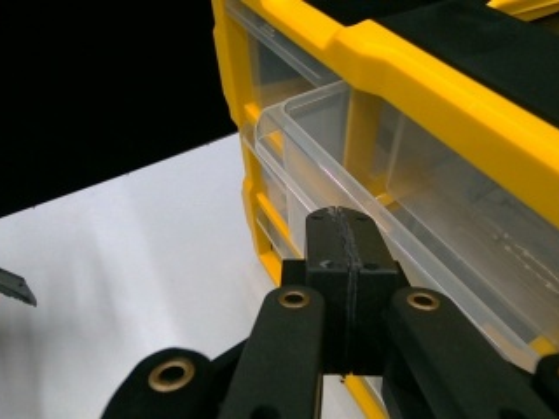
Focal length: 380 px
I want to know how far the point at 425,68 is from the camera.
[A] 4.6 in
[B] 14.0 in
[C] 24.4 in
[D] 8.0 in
A
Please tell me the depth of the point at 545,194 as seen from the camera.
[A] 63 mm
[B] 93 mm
B
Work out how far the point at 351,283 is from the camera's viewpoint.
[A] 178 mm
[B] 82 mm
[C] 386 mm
B
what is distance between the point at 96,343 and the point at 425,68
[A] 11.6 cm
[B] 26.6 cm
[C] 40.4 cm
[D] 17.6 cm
C
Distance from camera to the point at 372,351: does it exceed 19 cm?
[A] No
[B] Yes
A
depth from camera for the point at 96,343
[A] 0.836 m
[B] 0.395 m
B
